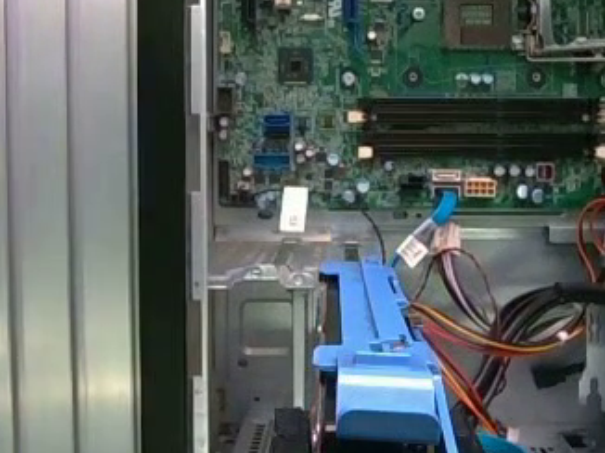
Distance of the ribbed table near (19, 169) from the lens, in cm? 47.9 cm.
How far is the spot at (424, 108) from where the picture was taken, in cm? 43.5 cm.
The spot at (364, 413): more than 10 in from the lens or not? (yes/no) No.
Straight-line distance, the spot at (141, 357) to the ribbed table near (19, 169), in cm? 22.9 cm.
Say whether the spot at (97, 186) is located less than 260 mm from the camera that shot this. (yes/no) No.
